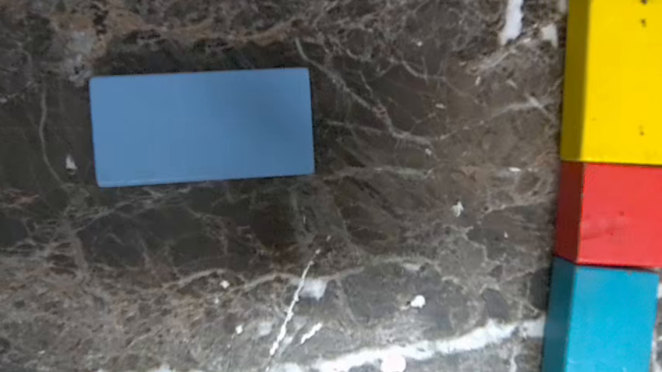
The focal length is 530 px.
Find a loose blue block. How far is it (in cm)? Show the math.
Location: (203, 125)
Edge pixels: (92, 132), (313, 121)
Size in pixels = √((313 − 92)² + (132 − 121)²) = 221 px
Physical size ≈ 6.1 cm
Distance from the camera = focal length × physical size ÷ size in pixels = 530 × 6.1 ÷ 221 = 14.6 cm
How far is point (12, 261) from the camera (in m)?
0.156
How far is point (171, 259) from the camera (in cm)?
16.2
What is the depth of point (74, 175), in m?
0.158
